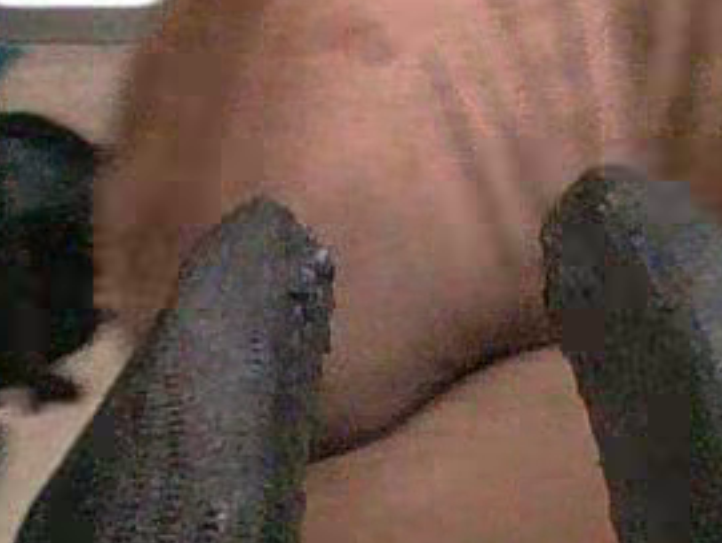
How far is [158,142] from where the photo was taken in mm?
565

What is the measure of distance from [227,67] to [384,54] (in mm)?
89

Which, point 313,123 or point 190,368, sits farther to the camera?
point 313,123

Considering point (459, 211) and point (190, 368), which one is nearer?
point (190, 368)

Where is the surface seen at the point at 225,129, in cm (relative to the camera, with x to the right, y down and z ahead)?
(-7.1, -7.4, 55.8)

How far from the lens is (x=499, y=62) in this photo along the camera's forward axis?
638 millimetres

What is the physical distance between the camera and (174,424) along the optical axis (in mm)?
68

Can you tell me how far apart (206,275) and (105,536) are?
0.082 feet

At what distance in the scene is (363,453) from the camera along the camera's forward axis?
625 millimetres

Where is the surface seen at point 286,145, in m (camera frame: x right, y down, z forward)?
(-0.040, -0.066, 0.563)

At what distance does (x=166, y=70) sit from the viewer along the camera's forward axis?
57.2cm

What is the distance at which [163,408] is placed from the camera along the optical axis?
0.069 meters

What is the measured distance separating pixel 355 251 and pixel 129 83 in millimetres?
153

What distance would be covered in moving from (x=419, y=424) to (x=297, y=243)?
22.28 inches

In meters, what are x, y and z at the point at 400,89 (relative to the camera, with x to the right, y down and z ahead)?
(0.022, -0.102, 0.600)

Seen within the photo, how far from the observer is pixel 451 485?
1.949ft

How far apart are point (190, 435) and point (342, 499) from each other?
536 mm

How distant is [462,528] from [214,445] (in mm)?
513

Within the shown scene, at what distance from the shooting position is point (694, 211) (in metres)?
0.087

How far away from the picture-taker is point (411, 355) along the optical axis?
2.095 ft

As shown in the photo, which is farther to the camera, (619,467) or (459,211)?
(459,211)
